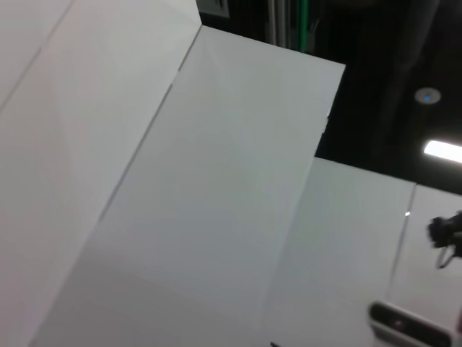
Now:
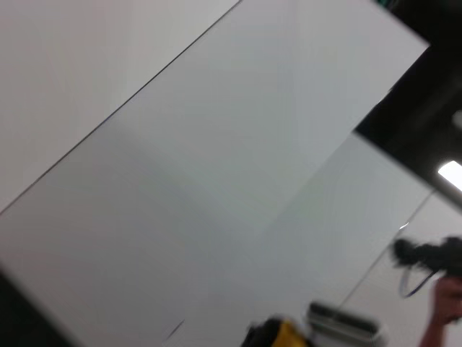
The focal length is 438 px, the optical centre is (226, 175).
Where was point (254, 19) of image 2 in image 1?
[183, 105]
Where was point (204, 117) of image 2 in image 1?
[171, 211]
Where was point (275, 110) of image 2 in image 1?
[233, 177]
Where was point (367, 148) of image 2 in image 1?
[337, 169]
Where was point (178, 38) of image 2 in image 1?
[121, 151]
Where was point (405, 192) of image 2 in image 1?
[390, 195]
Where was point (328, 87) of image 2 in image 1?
[272, 137]
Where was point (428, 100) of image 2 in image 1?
[385, 92]
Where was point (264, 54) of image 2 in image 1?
[203, 132]
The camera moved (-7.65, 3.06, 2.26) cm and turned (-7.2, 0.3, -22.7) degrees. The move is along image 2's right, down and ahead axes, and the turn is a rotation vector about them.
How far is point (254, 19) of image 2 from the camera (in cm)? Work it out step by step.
Match in image 1: (183, 105)
Lens distortion: small
Corrected for the turn = (183, 105) rotated by (7.2, -0.3, 22.7) degrees = (222, 36)
Disparity in x = 222 − 254 = -32 px
Pixels from centre = 222 − 226 = -4 px
Depth = (focal length × move right − pixels from centre × move ahead) / disparity = (438 × (-7.65) − (-4) × 2.26) / (-32) = (-3350.7 − (-9.04)) / (-32) = -3341.66 / (-32) = 104.4 cm
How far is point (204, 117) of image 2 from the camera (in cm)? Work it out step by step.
Match in image 1: (171, 211)
Lens distortion: small
Corrected for the turn = (171, 211) rotated by (7.2, -0.3, 22.7) degrees = (170, 133)
Disparity in x = 170 − 204 = -34 px
Pixels from centre = 170 − 226 = -56 px
Depth = (focal length × move right − pixels from centre × move ahead) / disparity = (438 × (-7.65) − (-56) × 2.26) / (-34) = (-3350.7 − (-126.56)) / (-34) = -3224.14 / (-34) = 94.8 cm
